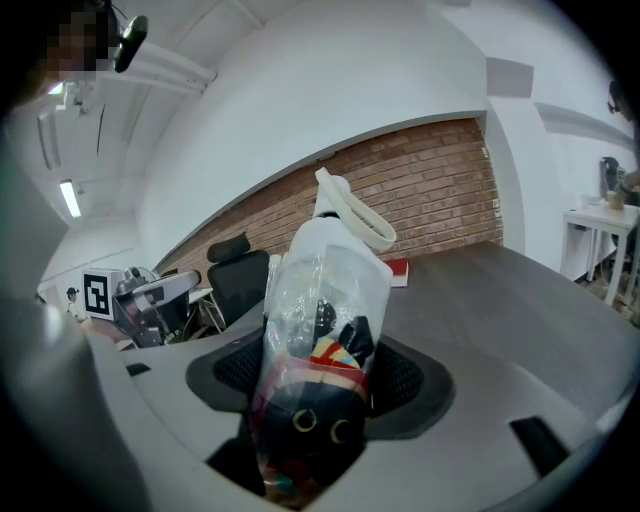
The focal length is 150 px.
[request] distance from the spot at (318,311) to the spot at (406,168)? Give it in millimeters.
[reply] approx. 955 mm
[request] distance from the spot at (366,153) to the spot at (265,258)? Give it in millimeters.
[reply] approx. 928 mm
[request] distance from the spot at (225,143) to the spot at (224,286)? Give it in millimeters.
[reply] approx. 1118 mm
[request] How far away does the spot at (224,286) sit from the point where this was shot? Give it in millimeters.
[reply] approx. 1023 mm
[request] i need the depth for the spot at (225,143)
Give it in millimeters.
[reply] approx. 912 mm
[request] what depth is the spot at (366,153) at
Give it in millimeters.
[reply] approx. 753 mm
